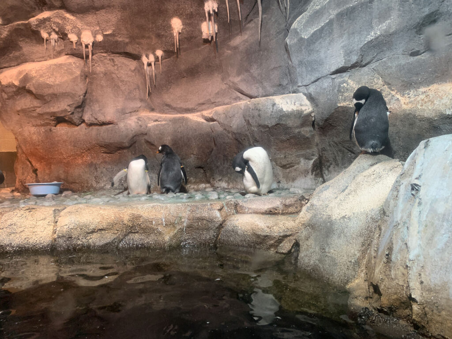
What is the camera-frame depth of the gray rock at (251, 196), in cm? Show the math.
Opposite edges: (244, 196), (257, 195)
Real size across the view ~ 20.4 cm
Apparent size = sqrt((257 - 244)**2 + (196 - 195)**2) = 13 px
Focal length ~ 340 px
Distance from the camera = focal length * real size / apparent size = 340 * 20.4 / 13 = 533.5 cm
